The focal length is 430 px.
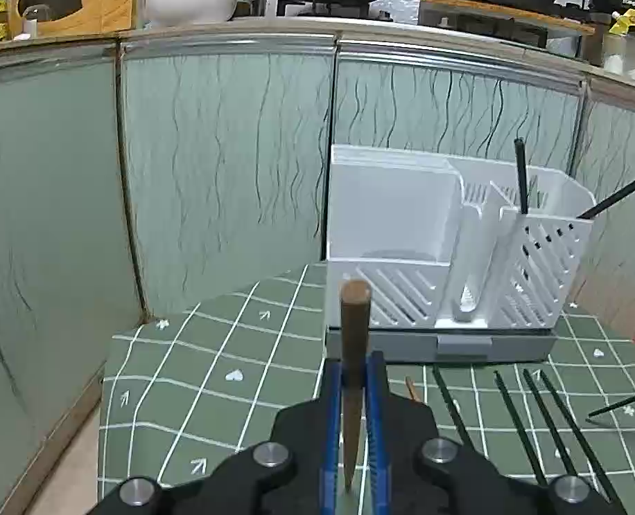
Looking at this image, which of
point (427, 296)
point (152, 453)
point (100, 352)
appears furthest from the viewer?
point (100, 352)

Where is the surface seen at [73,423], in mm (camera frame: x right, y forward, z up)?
(-526, 754, -346)

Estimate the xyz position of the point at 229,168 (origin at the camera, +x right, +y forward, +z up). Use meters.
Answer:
(-0.174, 0.819, 0.175)

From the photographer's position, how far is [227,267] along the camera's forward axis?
92.6cm

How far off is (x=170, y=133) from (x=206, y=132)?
8.3 cm

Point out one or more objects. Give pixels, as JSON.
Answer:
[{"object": "brown wooden chopstick", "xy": [354, 336]}]

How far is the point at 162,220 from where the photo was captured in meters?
0.903

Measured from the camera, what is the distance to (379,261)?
1.150ft

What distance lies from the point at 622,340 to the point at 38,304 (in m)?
0.912

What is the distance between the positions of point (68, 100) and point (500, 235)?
738 millimetres

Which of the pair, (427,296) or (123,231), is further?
(123,231)

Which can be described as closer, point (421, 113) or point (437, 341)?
point (437, 341)

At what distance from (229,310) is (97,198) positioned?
527 mm

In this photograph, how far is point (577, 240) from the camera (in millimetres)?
338

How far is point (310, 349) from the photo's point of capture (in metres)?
0.414

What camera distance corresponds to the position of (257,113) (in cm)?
75.9

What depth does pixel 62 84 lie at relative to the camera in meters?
0.617

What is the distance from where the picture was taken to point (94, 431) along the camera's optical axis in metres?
0.788
